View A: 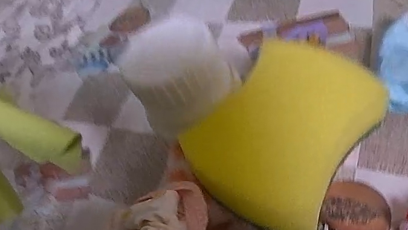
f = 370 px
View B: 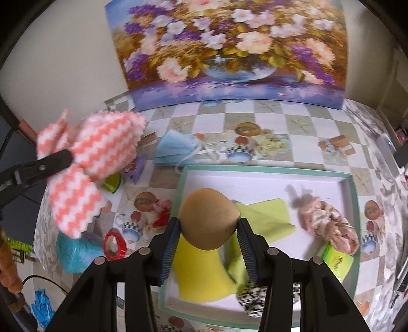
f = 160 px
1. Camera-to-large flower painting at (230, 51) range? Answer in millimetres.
That's 253mm.
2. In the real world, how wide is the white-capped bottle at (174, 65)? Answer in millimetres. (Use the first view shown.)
I'd say 47mm.
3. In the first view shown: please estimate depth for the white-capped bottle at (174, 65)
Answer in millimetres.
It's about 168mm away.
